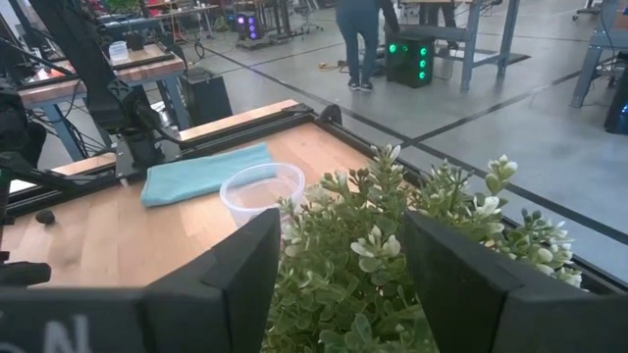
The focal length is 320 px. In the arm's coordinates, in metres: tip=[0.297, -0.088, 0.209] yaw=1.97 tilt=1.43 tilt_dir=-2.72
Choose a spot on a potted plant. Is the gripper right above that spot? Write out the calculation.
Potted plant: at (345, 307)
Going straight down, the gripper lands at: (352, 292)
Gap right in the picture ≈ -0.003 m
Gap up in the picture ≈ -0.002 m
Picture right, in the arm's axes = (cos(yaw), sin(yaw)) = (cos(1.97), sin(1.97)) = (-0.389, 0.921)
Picture up, in the arm's axes = (-sin(yaw), cos(yaw)) = (-0.921, -0.389)
Move = gap right * picture right + gap up * picture up = -0.003 * (-0.389, 0.921) + (-0.002) * (-0.921, -0.389) = (0.003, -0.002) m
Target = tip + move = (0.297, -0.088) + (0.003, -0.002) = (0.300, -0.090) m
Distance to move = sqrt(0.003^2 + (-0.002)^2) = 0.004 m
Lined up (within 0.02 m)? 0.004 < 0.02, so yes
